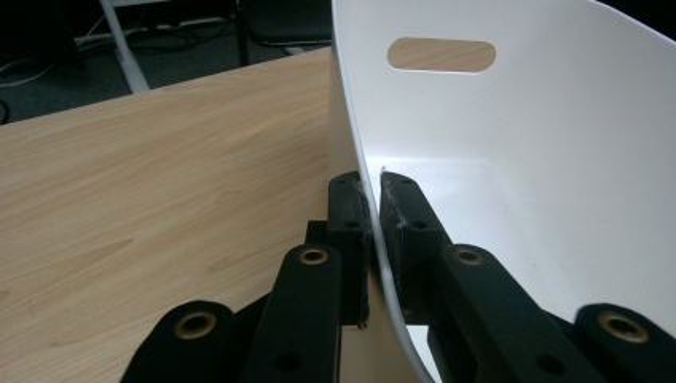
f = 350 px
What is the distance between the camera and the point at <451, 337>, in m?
The camera is 0.066 m from the point at <451, 337>.
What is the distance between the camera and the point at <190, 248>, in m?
The camera is 0.245 m from the point at <190, 248>.
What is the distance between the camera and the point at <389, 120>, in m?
The camera is 0.293 m from the point at <389, 120>.
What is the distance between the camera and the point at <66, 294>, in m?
The camera is 0.216 m from the point at <66, 294>.
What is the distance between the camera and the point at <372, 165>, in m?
The camera is 0.306 m from the point at <372, 165>.
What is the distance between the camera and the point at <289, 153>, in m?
The camera is 0.323 m from the point at <289, 153>.
